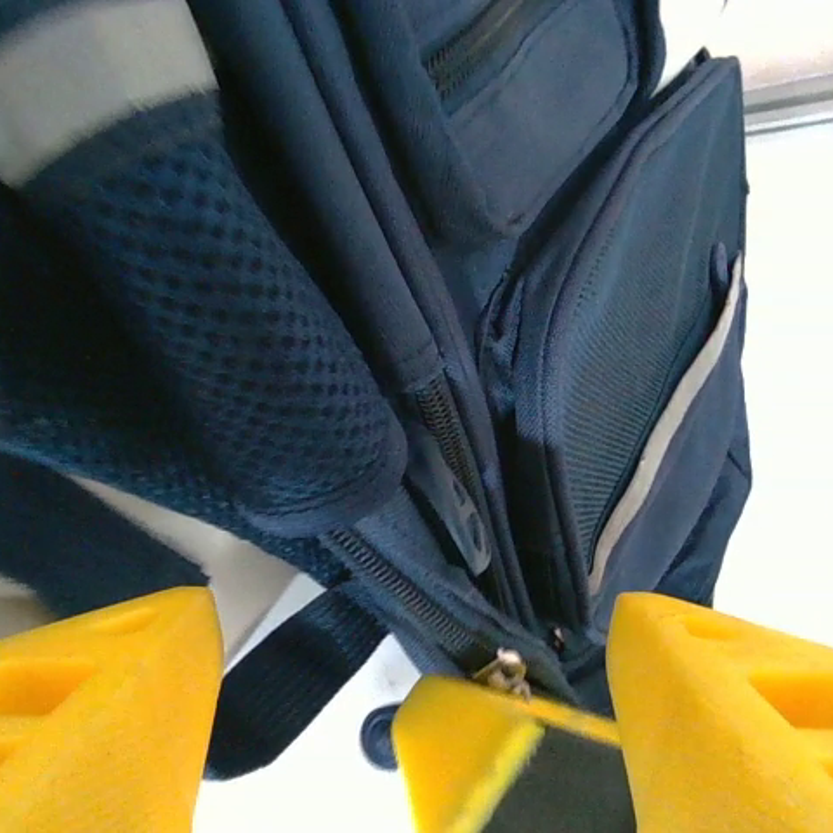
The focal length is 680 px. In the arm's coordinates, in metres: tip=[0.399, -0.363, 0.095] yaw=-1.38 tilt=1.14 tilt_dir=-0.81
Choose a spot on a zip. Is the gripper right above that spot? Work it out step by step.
Zip: pixel (498, 30)
Spot straight below the gripper: (84, 562)
Gap right in the image ≈ 0.053 m
Gap up in the image ≈ 0.113 m
Image right, in the arm's axes = (cos(yaw), sin(yaw)) = (cos(-1.38), sin(-1.38)) = (0.190, -0.982)
Image up, in the arm's axes = (-sin(yaw), cos(yaw)) = (0.982, 0.190)
Move = gap right * image right + gap up * image up = 0.053 * (0.190, -0.982) + 0.113 * (0.982, 0.190) = (0.121, -0.031) m
New position = tip + move = (0.399, -0.363) + (0.121, -0.031) = (0.520, -0.394) m
Distance to move = sqrt(0.121^2 + (-0.031)^2) = 0.125 m
Lined up (within 0.02 m)? 0.125 >= 0.02, so no
